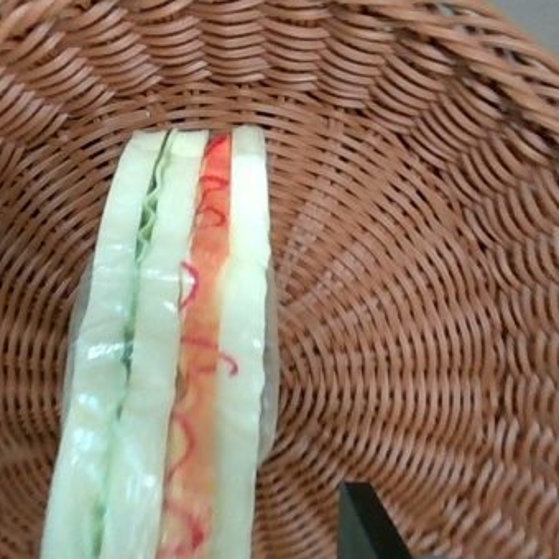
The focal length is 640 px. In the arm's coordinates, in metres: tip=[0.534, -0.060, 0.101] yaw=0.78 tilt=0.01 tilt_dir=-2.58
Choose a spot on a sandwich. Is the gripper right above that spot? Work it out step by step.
Sandwich: pixel (165, 393)
Going straight down, the gripper lands at: (156, 492)
Error right in the picture ≈ 0.003 m
Error up in the picture ≈ 0.027 m
Picture right, in the arm's axes = (cos(yaw), sin(yaw)) = (cos(0.78), sin(0.78)) = (0.711, 0.703)
Picture up, in the arm's axes = (-sin(yaw), cos(yaw)) = (-0.703, 0.711)
Move = error right × picture right + error up × picture up = 0.003 × (0.711, 0.703) + 0.027 × (-0.703, 0.711) = (-0.017, 0.021) m
New position = tip + move = (0.534, -0.060) + (-0.017, 0.021) = (0.517, -0.039) m
Distance to move = √((-0.017)² + 0.021²) = 0.027 m
Lined up (within 0.02 m)? 0.027 ≥ 0.02, so no
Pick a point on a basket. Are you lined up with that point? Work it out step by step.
Basket: pixel (461, 298)
Going straight down, the gripper lands at: (156, 492)
Error right in the picture ≈ 0.111 m
Error up in the picture ≈ 0.034 m
Picture right, in the arm's axes = (cos(yaw), sin(yaw)) = (cos(0.78), sin(0.78)) = (0.711, 0.703)
Picture up, in the arm's axes = (-sin(yaw), cos(yaw)) = (-0.703, 0.711)
Move = error right × picture right + error up × picture up = 0.111 × (0.711, 0.703) + 0.034 × (-0.703, 0.711) = (0.055, 0.102) m
New position = tip + move = (0.534, -0.060) + (0.055, 0.102) = (0.589, 0.042) m
Distance to move = √(0.055² + 0.102²) = 0.116 m
Lined up (within 0.02 m)? 0.116 ≥ 0.02, so no
